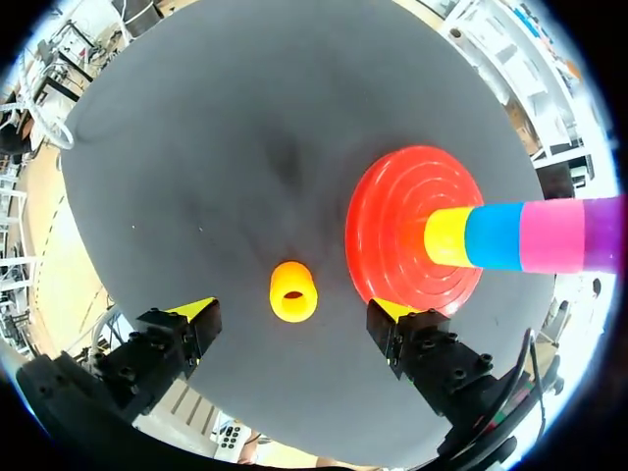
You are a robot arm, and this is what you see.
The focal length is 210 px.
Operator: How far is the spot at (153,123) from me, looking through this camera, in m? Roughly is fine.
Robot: 0.15 m
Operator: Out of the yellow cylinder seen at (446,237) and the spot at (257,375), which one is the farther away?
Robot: the spot at (257,375)
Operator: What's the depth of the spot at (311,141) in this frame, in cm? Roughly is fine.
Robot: 16 cm
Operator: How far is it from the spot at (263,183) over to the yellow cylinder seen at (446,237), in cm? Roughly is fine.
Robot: 15 cm
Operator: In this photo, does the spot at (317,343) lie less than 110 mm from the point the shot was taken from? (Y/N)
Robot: N
